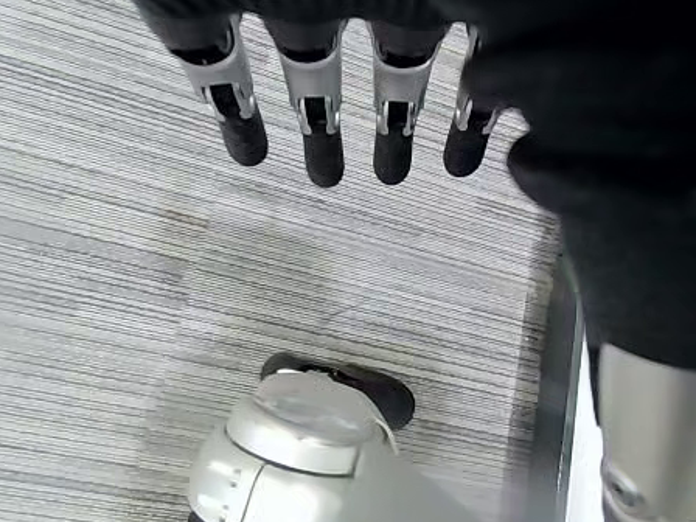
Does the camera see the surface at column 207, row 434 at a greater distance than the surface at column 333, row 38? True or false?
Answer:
true
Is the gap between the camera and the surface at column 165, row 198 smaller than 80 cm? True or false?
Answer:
true
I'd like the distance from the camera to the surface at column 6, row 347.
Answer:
approximately 51.3 cm
